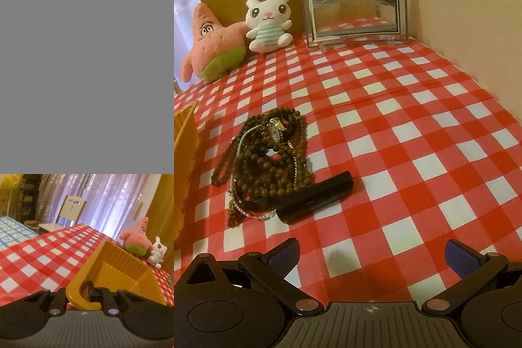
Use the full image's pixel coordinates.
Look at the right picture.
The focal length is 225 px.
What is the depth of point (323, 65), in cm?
37.8
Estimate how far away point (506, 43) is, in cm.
20.7
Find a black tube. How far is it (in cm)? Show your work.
Position in the image: (316, 197)
Edge pixels: (310, 186), (320, 208)
Span in pixels = sqrt((320 - 310)^2 + (208 - 186)^2) = 24 px
Physical span ≈ 2.3 cm
Distance = focal length * physical span / span in pixels = 225 * 2.3 / 24 = 21.6 cm
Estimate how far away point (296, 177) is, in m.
0.22
